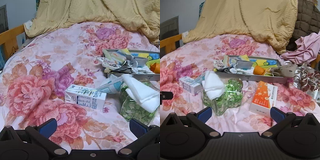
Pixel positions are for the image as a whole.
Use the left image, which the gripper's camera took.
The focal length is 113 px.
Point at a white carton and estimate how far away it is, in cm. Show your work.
Pixel: (86, 97)
Endpoints: (65, 92), (105, 101)
Size in pixels = √((105 − 65)² + (101 − 92)²) = 41 px
Actual size ≈ 11.2 cm
Distance from the camera = focal length × actual size / size in pixels = 113 × 11.2 / 41 = 30.9 cm
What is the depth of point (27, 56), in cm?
34.1
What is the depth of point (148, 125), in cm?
27.0
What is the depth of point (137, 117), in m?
0.277
